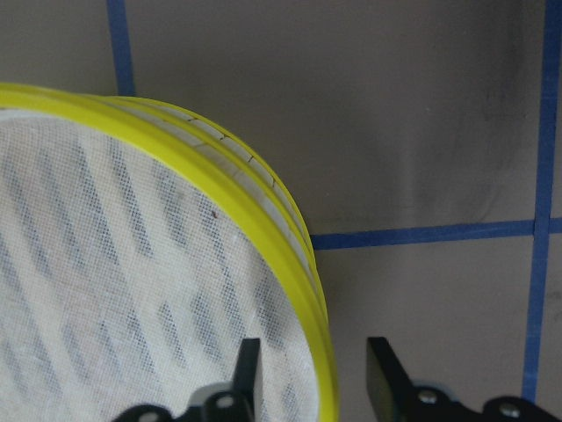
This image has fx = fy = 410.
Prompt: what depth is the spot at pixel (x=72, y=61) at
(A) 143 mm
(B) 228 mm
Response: (B)

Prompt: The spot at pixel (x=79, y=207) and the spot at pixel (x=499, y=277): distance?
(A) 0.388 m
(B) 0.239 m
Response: (B)

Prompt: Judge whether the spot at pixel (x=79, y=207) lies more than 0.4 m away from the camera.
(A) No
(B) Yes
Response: (A)

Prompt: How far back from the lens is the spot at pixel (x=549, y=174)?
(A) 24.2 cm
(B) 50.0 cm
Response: (A)

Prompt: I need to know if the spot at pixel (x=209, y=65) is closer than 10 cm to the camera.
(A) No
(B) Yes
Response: (A)

